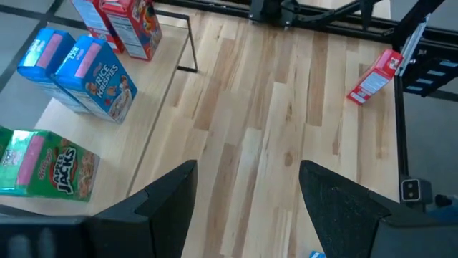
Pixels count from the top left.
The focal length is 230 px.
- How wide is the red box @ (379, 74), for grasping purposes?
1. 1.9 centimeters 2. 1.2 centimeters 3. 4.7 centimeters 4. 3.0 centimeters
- 3. 4.7 centimeters
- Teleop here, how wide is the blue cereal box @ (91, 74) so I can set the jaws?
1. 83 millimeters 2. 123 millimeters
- 1. 83 millimeters
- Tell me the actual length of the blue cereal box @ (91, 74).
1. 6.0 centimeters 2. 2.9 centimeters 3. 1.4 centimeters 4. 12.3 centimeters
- 4. 12.3 centimeters
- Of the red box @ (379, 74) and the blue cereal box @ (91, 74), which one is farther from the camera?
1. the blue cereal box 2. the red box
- 2. the red box
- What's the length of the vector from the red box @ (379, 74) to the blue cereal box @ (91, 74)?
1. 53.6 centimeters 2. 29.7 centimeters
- 1. 53.6 centimeters
